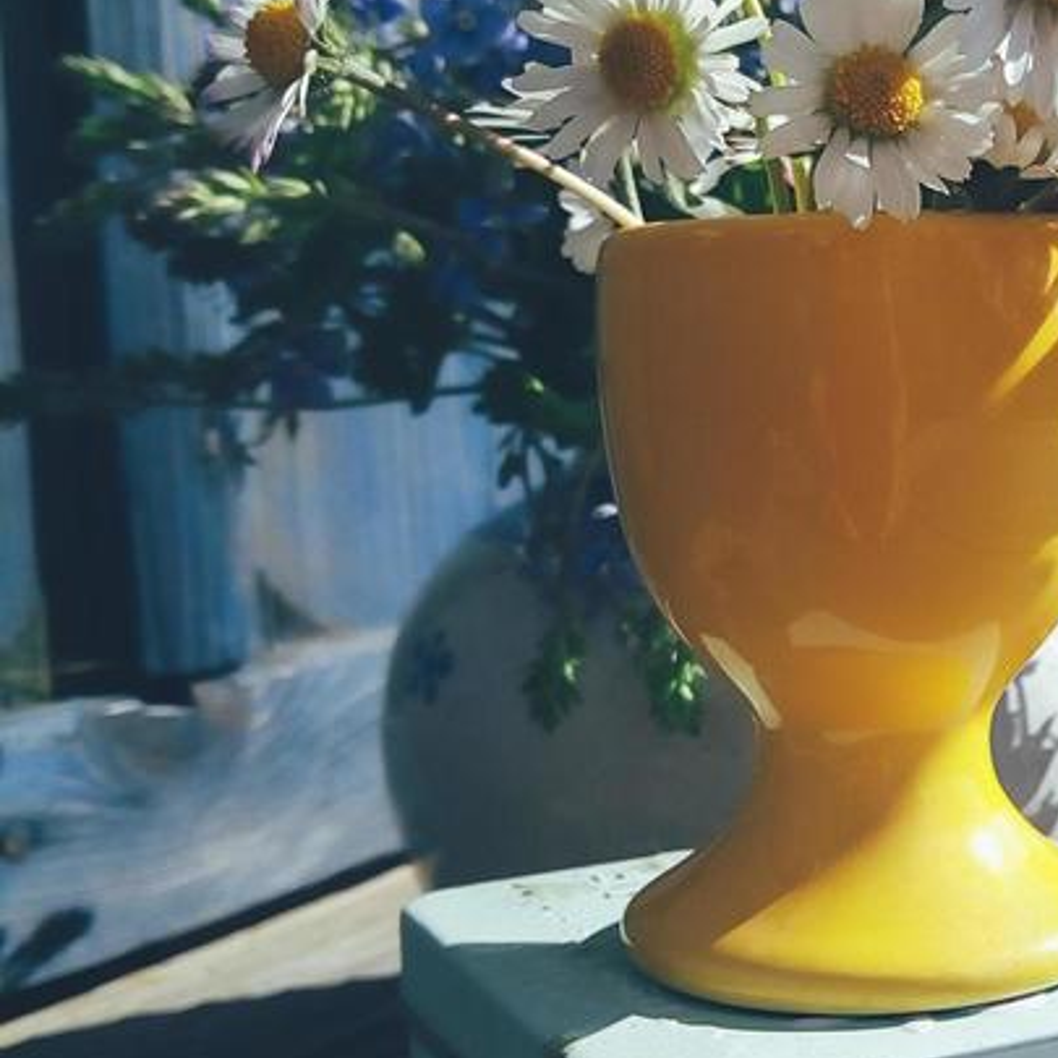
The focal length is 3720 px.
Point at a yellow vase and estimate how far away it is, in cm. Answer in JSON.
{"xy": [868, 583], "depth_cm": 33.7}
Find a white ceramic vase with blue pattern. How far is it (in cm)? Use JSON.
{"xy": [617, 735], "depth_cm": 46.1}
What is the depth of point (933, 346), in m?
0.329
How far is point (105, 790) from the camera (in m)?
0.540
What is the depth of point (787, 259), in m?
0.327
